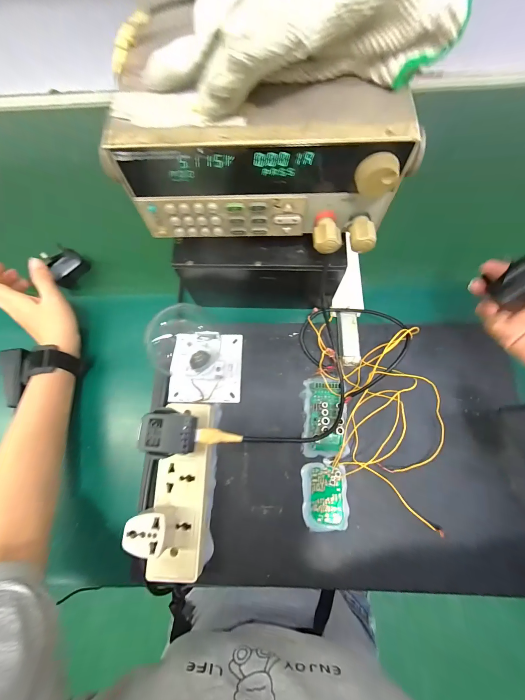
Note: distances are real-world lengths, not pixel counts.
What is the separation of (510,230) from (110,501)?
789 mm

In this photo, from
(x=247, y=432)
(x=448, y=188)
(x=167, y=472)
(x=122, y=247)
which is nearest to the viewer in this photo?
(x=167, y=472)

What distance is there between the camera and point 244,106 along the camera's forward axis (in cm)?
19.5

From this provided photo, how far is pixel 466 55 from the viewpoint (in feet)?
1.78

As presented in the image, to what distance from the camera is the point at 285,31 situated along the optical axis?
0.497 ft

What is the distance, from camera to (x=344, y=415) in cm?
33.3

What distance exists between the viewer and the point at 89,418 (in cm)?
35.8

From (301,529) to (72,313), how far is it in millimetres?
371

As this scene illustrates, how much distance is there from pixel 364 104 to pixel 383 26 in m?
0.04

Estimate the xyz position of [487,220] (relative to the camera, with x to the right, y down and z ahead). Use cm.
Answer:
(44.2, -25.6, 55.1)

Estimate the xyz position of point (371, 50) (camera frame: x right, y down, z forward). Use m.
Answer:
(0.071, -0.194, 0.181)

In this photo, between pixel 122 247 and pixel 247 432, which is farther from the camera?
pixel 122 247

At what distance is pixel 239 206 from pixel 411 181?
63.0 cm

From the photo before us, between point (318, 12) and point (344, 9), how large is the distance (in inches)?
0.58

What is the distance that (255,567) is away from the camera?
29.6 cm

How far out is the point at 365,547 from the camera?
0.30 meters

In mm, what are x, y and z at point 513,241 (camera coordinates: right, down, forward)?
(455, -196, 508)

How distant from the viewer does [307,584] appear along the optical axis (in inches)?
11.55

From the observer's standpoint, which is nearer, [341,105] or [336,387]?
[341,105]

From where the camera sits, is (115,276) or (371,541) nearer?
(371,541)

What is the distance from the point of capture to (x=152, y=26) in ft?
0.71

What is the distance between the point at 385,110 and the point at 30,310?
0.41 m

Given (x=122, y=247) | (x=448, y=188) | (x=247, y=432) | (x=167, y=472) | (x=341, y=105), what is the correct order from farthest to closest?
(x=122, y=247) → (x=448, y=188) → (x=247, y=432) → (x=167, y=472) → (x=341, y=105)
